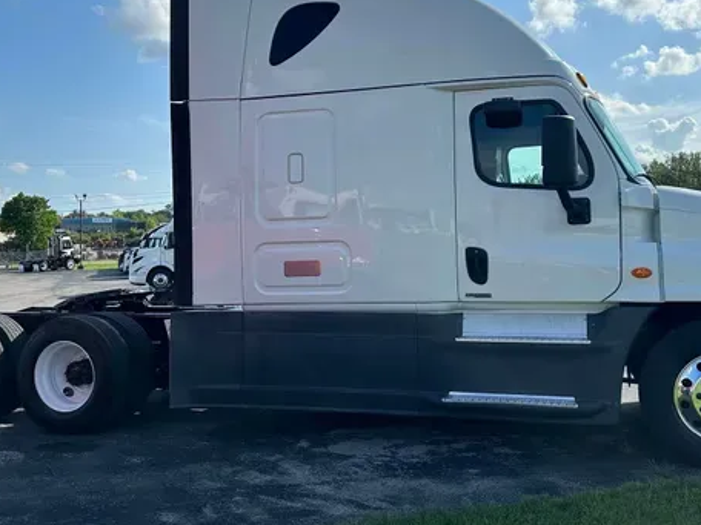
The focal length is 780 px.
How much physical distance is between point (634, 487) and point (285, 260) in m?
3.00

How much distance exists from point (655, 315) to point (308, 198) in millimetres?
2716

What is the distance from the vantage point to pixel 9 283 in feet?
120

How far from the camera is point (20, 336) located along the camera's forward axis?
7562mm

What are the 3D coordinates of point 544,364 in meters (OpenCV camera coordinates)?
(1.39, 0.73, 5.53)

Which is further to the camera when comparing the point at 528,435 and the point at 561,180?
the point at 528,435

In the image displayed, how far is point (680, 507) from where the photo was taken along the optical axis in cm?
438

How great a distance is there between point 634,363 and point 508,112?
6.77 feet

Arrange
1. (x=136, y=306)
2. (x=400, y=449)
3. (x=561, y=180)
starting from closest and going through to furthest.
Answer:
1. (x=561, y=180)
2. (x=400, y=449)
3. (x=136, y=306)

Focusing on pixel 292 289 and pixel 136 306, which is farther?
pixel 136 306

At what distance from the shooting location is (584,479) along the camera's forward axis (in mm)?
5259

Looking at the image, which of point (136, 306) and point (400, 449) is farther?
point (136, 306)

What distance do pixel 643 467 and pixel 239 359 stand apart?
10.3 feet

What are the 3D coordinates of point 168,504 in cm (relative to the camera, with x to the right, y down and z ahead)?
(-114, 152, 508)

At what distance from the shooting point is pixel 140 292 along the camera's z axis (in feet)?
29.2

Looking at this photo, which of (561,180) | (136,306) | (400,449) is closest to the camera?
(561,180)

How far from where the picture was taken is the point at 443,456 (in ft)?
19.4

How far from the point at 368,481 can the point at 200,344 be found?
1814mm

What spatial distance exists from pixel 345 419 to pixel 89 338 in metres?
2.33

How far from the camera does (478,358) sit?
568cm

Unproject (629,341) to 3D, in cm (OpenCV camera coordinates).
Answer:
(195, 55, 537)

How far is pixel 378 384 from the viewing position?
591 cm

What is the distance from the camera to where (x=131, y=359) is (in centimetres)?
681
